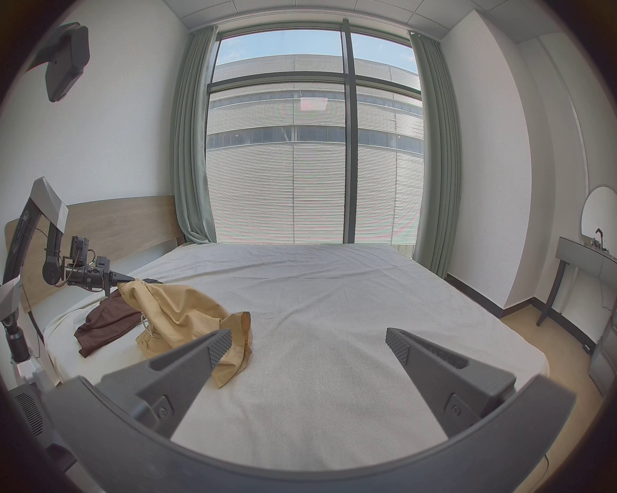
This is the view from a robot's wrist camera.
* **the spot at pixel (304, 194) distance from viewpoint:** 5 feet
* **range offset the spot at pixel (377, 229) behind the spot at pixel (225, 307):** 3 feet
* **measured distance the spot at pixel (377, 229) to the spot at pixel (225, 307):** 5 feet
* **depth at the spot at pixel (216, 288):** 2 feet
* **viewer distance to the spot at pixel (231, 165):** 5 feet
